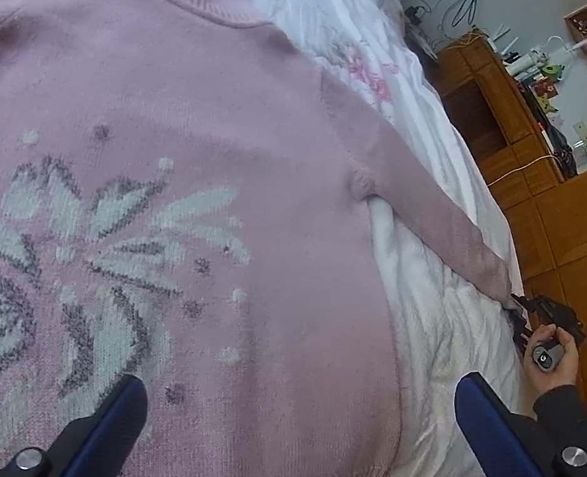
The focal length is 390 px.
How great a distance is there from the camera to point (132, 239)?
235 mm

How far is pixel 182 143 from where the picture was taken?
0.291 m

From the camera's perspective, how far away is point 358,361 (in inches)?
12.22

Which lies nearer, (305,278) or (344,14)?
(305,278)

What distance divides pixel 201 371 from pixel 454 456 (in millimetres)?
369

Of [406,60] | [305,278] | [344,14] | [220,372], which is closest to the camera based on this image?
[220,372]

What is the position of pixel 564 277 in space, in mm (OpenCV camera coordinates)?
(1212, 156, 1400)

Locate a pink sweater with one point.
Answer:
[126,229]

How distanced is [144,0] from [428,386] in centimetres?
51.3

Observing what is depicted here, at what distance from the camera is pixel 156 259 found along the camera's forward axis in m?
0.240

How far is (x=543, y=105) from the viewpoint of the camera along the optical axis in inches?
82.12

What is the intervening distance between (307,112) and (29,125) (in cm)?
29.3

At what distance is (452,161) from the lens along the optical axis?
71.3cm

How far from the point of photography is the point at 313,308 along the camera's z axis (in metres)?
0.307

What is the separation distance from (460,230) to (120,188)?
0.518 metres

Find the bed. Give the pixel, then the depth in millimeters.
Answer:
[445, 342], 442 millimeters

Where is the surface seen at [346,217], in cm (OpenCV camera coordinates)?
(5.4, -2.2, 39.0)

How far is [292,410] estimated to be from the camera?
0.847 feet

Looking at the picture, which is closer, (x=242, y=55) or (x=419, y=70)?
(x=242, y=55)
